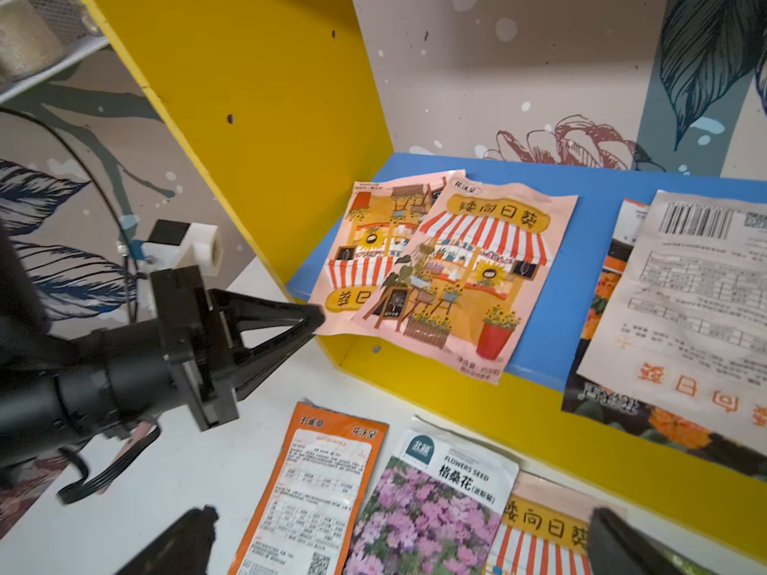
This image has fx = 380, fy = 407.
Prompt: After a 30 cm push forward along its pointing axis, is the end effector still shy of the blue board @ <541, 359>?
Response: Nope

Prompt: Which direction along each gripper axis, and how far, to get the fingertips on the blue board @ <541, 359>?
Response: The gripper should go 0.090 m right, 0.044 m down and 0.137 m forward.

